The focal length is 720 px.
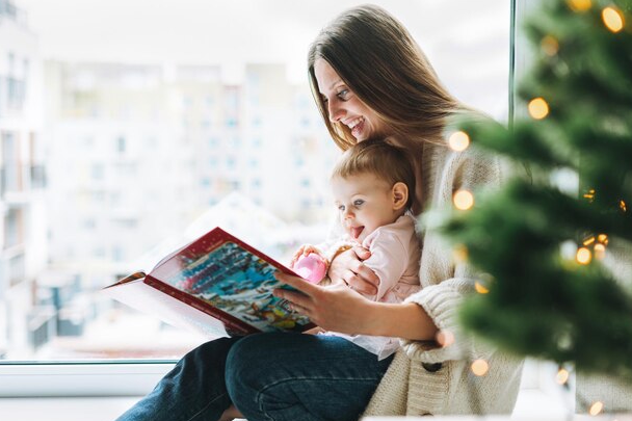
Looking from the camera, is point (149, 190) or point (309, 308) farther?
point (149, 190)

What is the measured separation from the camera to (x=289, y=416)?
1.34m

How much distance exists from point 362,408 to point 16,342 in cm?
99

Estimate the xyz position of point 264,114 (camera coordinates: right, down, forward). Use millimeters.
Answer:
(-133, -248, 1863)

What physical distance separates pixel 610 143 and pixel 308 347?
0.84 metres

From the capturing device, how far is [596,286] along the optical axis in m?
0.61

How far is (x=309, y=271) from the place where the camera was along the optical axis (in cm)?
152

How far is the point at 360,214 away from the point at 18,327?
98 centimetres

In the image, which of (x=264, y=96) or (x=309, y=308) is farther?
(x=264, y=96)

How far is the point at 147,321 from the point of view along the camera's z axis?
1.92m

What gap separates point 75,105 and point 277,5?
1.85 feet

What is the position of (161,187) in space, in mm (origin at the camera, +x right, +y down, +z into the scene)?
(-397, -59, 1852)

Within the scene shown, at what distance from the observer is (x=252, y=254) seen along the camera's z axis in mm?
1151

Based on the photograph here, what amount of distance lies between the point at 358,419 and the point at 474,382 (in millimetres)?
235

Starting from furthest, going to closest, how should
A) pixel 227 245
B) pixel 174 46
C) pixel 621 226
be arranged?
pixel 174 46
pixel 227 245
pixel 621 226

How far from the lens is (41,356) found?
187cm

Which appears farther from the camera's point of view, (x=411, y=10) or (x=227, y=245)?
(x=411, y=10)

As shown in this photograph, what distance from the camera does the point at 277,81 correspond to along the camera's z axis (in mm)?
1854

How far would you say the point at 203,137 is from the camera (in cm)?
185

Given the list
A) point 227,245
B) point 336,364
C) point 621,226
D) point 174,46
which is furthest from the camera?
point 174,46

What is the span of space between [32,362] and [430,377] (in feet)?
3.60

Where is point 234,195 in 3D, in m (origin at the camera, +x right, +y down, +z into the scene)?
(-0.21, -0.04, 1.85)

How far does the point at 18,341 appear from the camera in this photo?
1860mm
